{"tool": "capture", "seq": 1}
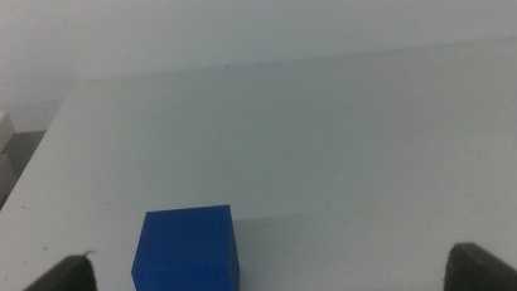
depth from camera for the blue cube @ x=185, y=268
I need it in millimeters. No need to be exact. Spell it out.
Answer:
two hundred eighty-seven millimetres
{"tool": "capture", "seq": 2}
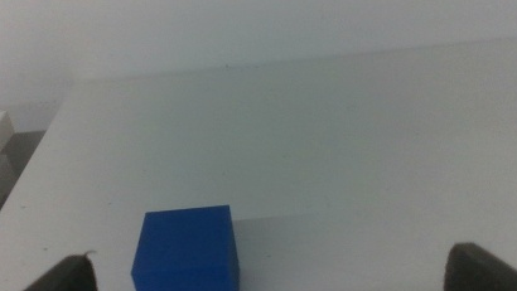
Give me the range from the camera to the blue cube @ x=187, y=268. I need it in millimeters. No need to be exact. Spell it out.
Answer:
two hundred eighty-seven millimetres
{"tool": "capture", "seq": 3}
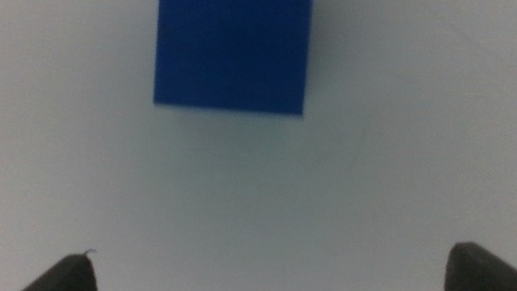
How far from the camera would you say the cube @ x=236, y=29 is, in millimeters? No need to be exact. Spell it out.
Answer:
one hundred seventy-nine millimetres
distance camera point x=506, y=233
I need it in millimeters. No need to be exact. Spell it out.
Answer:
two hundred forty-six millimetres
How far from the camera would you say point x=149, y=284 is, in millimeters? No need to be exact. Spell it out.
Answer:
two hundred forty-four millimetres
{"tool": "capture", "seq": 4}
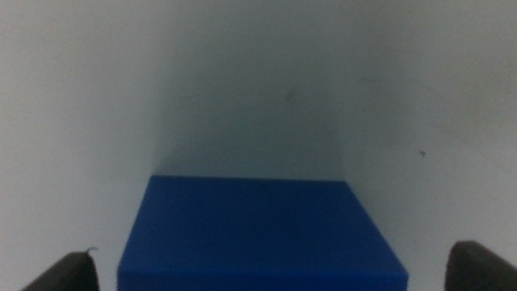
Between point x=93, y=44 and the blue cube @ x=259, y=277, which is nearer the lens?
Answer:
the blue cube @ x=259, y=277
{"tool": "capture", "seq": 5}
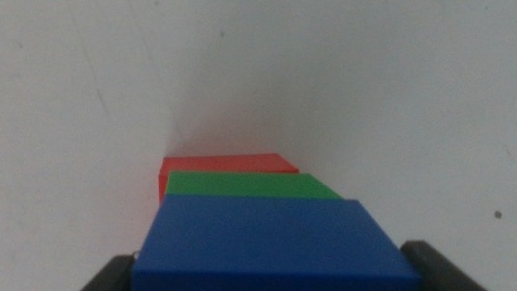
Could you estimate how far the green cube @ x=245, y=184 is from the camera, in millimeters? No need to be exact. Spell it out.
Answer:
one hundred eighty-three millimetres
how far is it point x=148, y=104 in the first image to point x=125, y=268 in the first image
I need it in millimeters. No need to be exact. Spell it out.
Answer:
two hundred thirty-six millimetres
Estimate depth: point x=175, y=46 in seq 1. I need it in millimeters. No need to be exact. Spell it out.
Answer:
six hundred eleven millimetres
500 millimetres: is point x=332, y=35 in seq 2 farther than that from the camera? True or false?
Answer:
true
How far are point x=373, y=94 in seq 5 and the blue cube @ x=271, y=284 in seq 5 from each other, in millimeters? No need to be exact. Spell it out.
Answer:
one hundred sixty-two millimetres
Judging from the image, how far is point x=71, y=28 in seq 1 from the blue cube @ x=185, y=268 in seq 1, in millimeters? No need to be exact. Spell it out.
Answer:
three hundred ninety-five millimetres
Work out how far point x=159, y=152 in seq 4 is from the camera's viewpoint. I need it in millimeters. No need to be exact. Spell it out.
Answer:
one hundred forty-four millimetres
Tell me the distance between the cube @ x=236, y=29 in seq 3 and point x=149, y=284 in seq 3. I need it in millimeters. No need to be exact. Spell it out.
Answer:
one hundred twenty-two millimetres
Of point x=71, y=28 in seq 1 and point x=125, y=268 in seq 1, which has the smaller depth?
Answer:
point x=125, y=268 in seq 1
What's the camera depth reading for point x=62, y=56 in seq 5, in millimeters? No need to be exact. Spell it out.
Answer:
two hundred thirty-one millimetres
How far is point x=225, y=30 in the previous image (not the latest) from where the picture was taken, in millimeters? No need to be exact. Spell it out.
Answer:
one hundred thirty-eight millimetres
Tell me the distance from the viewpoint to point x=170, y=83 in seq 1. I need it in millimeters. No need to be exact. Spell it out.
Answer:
six hundred five millimetres
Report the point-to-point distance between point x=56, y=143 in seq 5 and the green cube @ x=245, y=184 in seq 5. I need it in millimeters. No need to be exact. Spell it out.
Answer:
ninety-five millimetres
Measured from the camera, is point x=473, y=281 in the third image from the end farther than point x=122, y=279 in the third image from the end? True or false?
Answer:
false
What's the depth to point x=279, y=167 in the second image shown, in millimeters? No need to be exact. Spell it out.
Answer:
four hundred fifty-one millimetres
